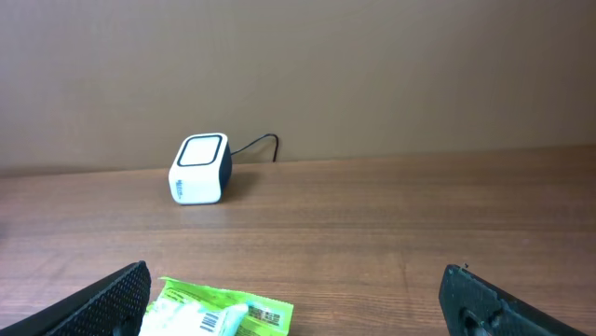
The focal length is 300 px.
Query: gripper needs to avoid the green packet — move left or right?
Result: right
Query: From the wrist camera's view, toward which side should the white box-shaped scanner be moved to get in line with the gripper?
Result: right
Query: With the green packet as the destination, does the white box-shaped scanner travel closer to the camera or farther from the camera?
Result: closer
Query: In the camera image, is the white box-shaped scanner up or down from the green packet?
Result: up
